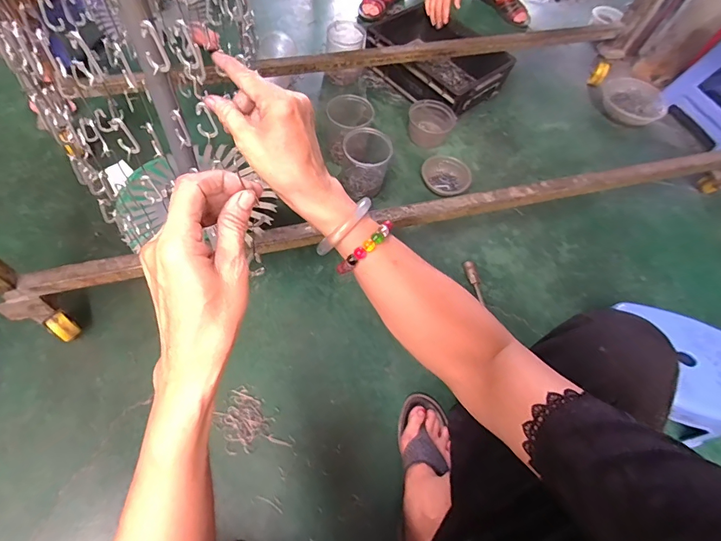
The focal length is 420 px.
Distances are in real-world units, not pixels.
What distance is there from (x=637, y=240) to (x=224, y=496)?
3.319ft

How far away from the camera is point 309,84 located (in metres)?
1.133

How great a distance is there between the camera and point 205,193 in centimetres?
24.5

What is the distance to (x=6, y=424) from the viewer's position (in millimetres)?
652

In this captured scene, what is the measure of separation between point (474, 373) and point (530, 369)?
1.67 inches

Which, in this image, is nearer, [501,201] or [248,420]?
[248,420]

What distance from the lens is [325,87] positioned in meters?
1.131

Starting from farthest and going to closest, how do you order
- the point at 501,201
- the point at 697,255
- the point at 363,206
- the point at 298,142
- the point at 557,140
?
1. the point at 557,140
2. the point at 697,255
3. the point at 501,201
4. the point at 363,206
5. the point at 298,142

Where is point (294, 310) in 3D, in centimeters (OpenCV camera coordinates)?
(-13.2, 7.7, 81.5)

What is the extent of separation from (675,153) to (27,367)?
5.380ft

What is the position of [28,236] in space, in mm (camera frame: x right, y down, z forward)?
(-703, -73, 827)

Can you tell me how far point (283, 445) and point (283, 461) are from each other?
0.024m

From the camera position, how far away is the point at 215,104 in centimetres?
32.4

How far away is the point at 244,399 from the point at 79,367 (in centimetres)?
29.6

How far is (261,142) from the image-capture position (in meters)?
0.315

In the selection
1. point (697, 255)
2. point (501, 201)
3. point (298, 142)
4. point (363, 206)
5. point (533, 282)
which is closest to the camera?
point (298, 142)

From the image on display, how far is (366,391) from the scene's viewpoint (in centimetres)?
76.1

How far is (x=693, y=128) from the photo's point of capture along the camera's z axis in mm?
1205

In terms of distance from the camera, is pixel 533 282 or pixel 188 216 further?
pixel 533 282

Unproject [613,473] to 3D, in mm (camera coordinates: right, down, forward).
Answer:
(139, 111, 251)

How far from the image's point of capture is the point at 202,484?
10.89 inches

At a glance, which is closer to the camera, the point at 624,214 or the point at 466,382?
the point at 466,382

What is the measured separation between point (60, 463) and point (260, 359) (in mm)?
342
